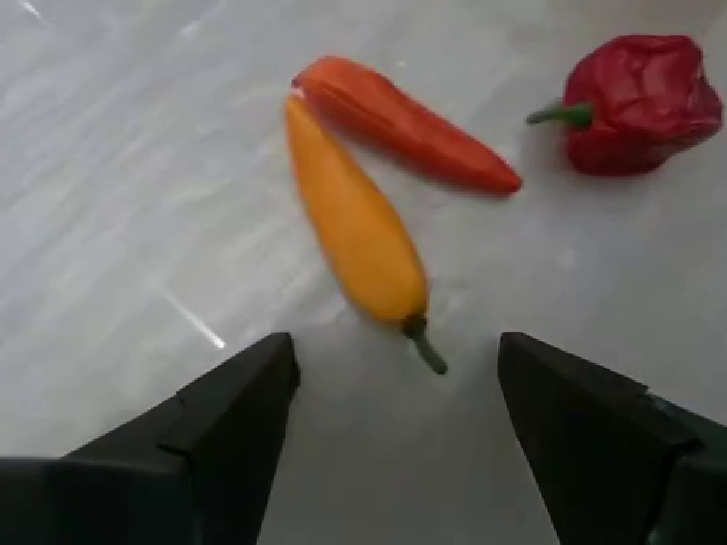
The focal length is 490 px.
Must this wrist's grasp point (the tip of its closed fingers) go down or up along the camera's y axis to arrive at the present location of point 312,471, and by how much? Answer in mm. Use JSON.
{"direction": "down", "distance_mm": 20}

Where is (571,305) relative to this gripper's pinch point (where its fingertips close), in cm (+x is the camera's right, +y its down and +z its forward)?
(3.9, -1.3, 0.0)

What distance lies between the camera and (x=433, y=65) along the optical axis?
4.73 inches

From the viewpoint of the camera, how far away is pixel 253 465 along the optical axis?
0.261 feet

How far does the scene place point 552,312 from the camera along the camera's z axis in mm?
109

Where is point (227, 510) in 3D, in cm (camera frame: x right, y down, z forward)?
(-1.9, 3.4, 6.9)

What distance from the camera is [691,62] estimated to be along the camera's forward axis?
0.099 meters

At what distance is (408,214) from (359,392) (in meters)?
0.041

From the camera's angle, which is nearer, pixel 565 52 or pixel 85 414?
pixel 85 414

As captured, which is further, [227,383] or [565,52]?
[565,52]

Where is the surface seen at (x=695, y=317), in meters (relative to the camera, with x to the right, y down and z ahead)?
(0.074, 0.010, 0.111)

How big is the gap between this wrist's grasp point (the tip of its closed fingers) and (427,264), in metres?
0.023

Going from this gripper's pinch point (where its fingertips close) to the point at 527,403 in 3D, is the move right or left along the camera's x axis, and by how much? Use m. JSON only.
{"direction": "right", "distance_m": 0.024}

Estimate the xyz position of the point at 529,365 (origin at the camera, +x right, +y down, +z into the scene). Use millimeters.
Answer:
(31, 17, 93)

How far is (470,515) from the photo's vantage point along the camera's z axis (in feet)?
0.326

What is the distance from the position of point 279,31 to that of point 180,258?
2.39 inches

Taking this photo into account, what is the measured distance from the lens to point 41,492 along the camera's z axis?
0.034 meters

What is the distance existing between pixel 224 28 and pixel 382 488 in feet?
0.368

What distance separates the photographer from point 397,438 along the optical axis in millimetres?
102

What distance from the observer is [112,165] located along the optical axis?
110mm

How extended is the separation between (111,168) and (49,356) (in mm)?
43

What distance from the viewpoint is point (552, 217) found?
0.373 ft

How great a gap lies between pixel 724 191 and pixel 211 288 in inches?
4.77

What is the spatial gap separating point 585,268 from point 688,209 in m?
0.030
